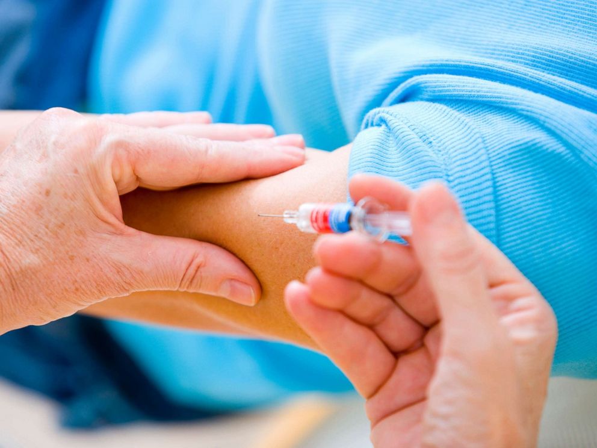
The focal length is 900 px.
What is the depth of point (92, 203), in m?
0.44
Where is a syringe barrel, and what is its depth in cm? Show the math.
Location: (324, 218)
Opposite edges: (296, 218), (349, 217)
Size in the image = √((349 - 296)² + (218 - 217)²) = 53 px
Physical size ≈ 2.3 cm
Distance from the camera = focal length · physical size / size in the image = 900 · 2.3 / 53 = 39.1 cm
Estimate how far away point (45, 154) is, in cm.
44.5
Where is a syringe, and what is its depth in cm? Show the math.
Location: (349, 219)
Opposite edges: (259, 214), (409, 221)
Size in the image = √((409 - 259)² + (221 - 214)²) = 150 px
Physical size ≈ 6.3 cm
Distance from the camera = focal length · physical size / size in the image = 900 · 6.3 / 150 = 37.8 cm
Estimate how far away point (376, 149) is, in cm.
42.9
